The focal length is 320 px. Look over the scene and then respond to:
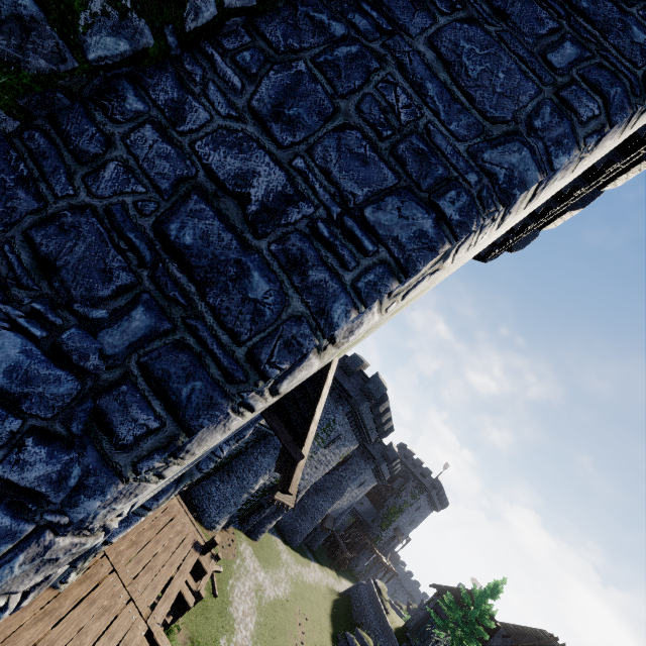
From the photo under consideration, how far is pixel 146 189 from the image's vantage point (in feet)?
8.61

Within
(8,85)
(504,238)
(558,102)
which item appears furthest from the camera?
(504,238)

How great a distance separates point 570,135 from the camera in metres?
3.19

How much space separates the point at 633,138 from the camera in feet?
22.9

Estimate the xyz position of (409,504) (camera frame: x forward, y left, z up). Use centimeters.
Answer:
(6194, -1655, -3474)

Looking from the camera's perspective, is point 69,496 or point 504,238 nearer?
point 69,496

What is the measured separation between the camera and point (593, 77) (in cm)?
332

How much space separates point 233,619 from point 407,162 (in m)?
26.1

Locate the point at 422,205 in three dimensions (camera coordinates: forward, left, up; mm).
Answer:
(2814, -866, 1025)

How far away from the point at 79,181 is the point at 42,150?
1.35ft

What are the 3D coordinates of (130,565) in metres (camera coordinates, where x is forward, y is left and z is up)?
(5.89, 3.51, -4.43)

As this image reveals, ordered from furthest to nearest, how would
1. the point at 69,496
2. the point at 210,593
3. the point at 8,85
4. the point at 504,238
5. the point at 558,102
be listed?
the point at 210,593, the point at 504,238, the point at 558,102, the point at 8,85, the point at 69,496

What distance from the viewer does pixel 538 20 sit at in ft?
11.3

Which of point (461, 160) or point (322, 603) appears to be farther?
point (322, 603)

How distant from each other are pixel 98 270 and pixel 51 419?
1.09 metres

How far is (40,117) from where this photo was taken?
106 inches

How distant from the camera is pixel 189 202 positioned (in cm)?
263

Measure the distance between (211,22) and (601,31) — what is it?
160 inches

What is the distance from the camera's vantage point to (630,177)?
957 centimetres

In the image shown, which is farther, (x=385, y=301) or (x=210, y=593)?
(x=210, y=593)

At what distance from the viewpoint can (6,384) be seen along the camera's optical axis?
2041 millimetres

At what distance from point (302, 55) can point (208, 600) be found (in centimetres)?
2477

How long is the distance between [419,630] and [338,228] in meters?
49.6
